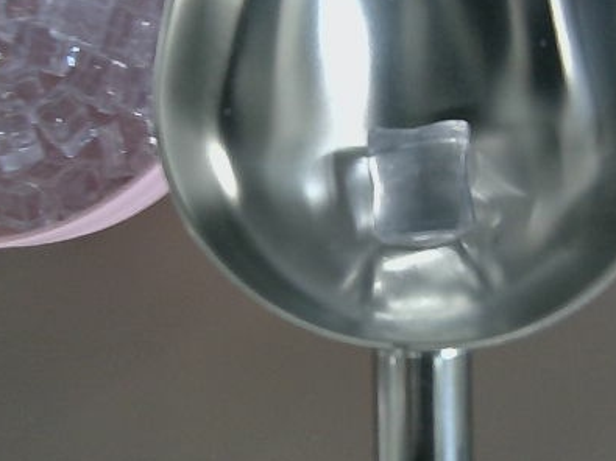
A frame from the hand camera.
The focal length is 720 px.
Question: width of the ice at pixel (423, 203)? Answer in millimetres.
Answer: Just about 18 millimetres.

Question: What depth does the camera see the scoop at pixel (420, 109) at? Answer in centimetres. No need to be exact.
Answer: Estimated at 15 centimetres.

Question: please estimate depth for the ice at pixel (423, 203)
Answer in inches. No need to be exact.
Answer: Roughly 5 inches from the viewpoint.

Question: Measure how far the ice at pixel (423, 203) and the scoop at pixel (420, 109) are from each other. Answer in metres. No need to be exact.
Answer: I get 0.02 metres.

